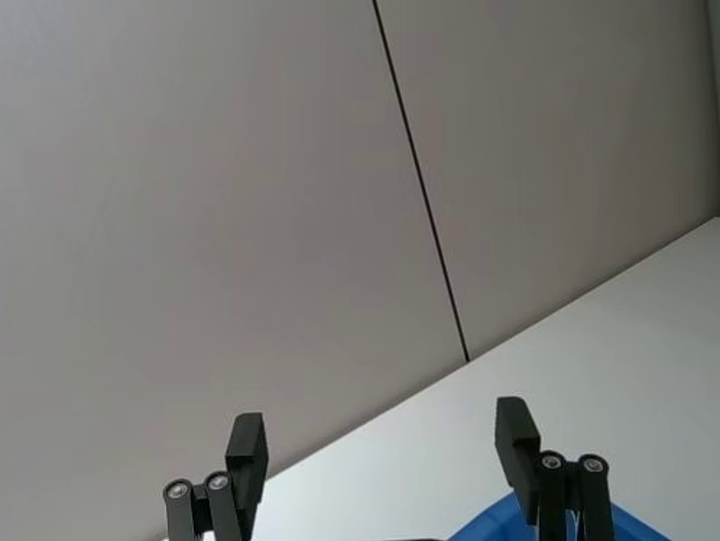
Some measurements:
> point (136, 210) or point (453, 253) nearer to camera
Point (136, 210)
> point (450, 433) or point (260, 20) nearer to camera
Point (260, 20)
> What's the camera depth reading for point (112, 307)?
45.1 cm
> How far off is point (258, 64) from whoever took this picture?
46.3 cm
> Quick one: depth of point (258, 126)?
47.4 cm
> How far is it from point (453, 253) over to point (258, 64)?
27.0 cm
